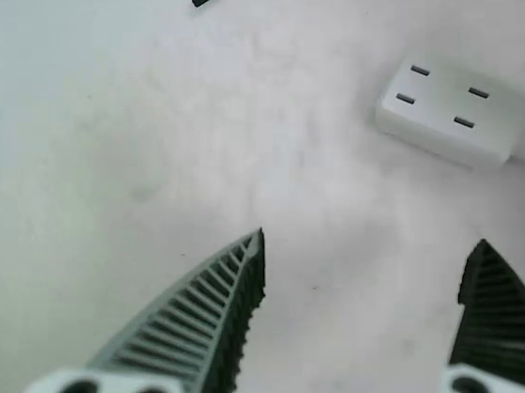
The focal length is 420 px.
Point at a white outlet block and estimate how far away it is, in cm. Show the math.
Position in the image: (453, 113)
Endpoints: (444, 157), (477, 75)
Span in pixels = √((477 - 444)² + (157 - 75)²) = 88 px
Physical span ≈ 3.6 cm
Depth = focal length · physical span / span in pixels = 420 · 3.6 / 88 = 17.2 cm
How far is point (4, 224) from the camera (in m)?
0.206
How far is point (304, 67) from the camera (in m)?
0.187
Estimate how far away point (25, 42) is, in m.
0.232
